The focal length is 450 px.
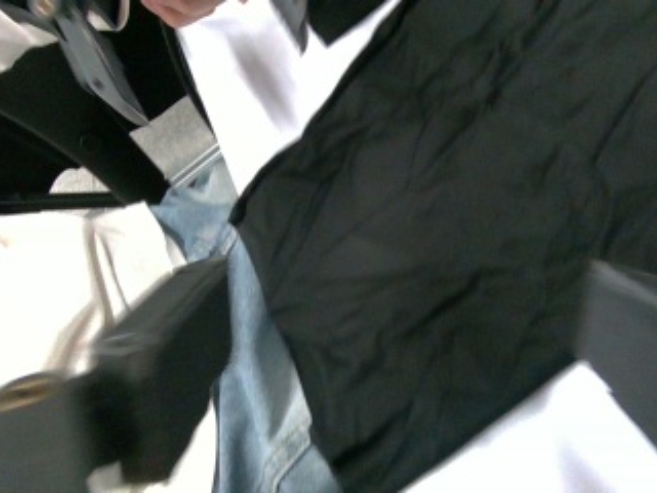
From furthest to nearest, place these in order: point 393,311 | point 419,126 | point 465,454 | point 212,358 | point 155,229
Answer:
point 155,229, point 419,126, point 393,311, point 465,454, point 212,358

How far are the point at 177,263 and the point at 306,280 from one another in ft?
0.668

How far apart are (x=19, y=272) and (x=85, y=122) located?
0.774 feet

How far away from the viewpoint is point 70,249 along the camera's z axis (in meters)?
0.354

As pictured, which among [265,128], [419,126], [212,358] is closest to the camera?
[212,358]

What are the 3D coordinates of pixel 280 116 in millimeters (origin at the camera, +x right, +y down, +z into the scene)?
(-27, -75, 258)

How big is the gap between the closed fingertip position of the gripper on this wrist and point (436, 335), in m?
0.055

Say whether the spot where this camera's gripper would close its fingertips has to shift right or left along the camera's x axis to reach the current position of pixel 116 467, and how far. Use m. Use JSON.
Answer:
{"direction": "left", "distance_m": 0.047}

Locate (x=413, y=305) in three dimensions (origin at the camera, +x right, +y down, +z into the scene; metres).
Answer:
(0.032, 0.022, 0.165)

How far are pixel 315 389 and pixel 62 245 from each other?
28.0cm

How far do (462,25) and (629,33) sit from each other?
0.247 feet

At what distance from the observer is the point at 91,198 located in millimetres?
1380

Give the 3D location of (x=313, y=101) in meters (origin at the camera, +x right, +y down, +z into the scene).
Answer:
(-0.008, -0.080, 0.249)

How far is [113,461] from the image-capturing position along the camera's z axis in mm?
64

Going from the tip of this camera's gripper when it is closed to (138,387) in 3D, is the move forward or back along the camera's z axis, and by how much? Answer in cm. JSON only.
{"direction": "back", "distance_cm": 4.9}

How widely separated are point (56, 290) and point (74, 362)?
0.066m

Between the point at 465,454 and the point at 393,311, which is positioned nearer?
the point at 465,454

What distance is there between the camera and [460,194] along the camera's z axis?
17.7 cm

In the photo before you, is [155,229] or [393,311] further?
[155,229]

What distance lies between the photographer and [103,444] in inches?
2.46

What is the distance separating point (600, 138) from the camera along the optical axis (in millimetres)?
158

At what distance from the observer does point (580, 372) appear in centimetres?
13.0

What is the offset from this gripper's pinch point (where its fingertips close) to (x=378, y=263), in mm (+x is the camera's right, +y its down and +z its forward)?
(3, 1, 69)

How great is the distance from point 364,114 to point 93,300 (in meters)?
0.226

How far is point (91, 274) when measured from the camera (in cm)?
33.5

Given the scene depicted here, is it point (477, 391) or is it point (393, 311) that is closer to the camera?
point (477, 391)

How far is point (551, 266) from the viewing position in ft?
0.484
